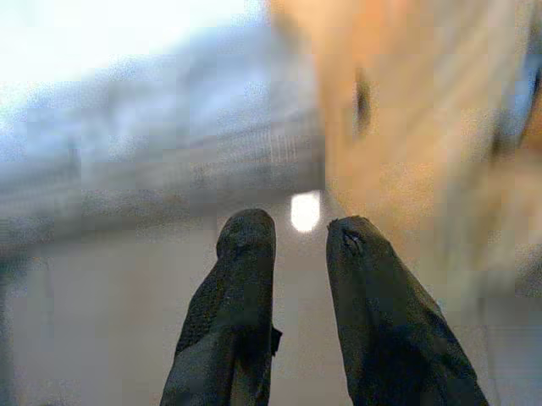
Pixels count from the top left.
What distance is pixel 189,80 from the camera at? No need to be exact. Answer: 0.24 m, roughly.
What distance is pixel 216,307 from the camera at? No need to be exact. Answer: 0.06 m, roughly.
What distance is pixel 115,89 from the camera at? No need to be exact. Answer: 0.25 m, roughly.
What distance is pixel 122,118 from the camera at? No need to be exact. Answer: 0.28 m, roughly.
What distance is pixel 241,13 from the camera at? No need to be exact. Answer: 0.20 m, roughly.
